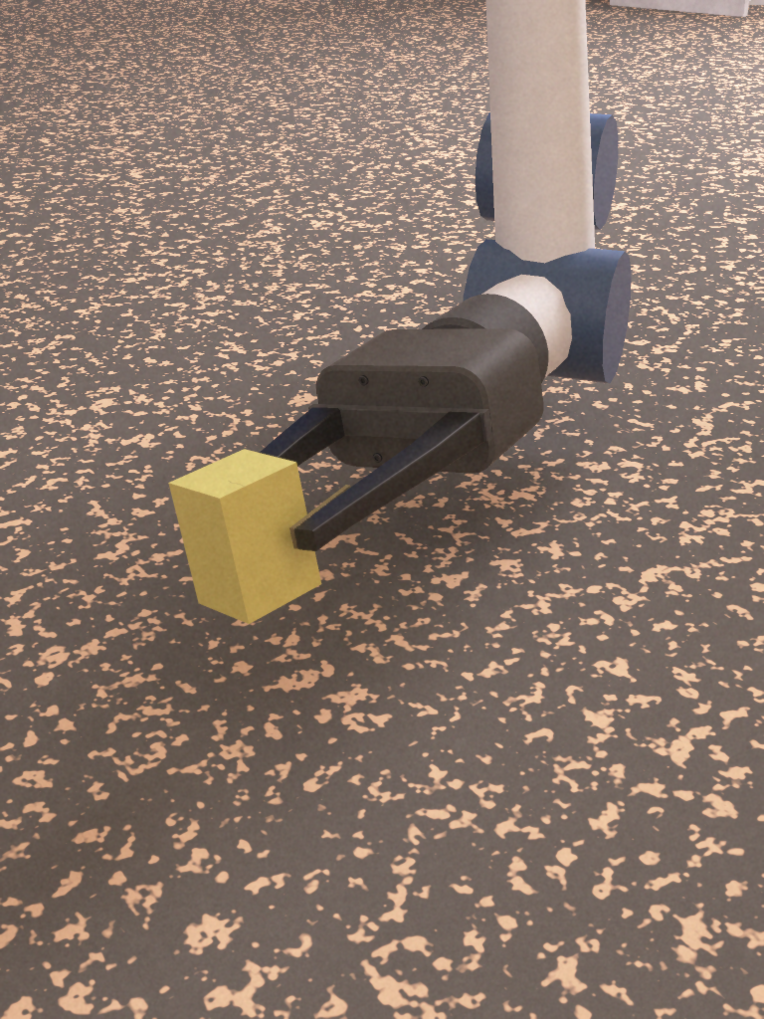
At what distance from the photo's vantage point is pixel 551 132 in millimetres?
741

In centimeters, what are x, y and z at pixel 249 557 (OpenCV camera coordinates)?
(-5.3, 1.9, 51.4)

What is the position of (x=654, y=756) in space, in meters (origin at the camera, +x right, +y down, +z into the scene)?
(0.112, 0.102, 0.532)

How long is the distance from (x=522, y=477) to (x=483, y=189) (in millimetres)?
250

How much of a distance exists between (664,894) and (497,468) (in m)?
0.34

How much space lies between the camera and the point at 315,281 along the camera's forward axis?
3.531ft

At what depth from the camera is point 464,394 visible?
608mm

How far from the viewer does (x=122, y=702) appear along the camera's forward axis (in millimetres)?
574

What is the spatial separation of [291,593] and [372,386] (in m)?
0.14

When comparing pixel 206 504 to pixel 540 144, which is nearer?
pixel 206 504

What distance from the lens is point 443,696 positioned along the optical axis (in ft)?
1.88

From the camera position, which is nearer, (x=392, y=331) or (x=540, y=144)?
(x=392, y=331)

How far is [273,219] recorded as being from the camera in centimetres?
124.1

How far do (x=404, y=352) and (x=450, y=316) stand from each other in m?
0.04

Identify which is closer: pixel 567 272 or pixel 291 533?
pixel 291 533

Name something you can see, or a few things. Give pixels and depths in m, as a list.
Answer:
- block (244, 533): 0.510 m

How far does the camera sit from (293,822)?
50.3 cm

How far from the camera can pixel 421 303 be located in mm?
1023
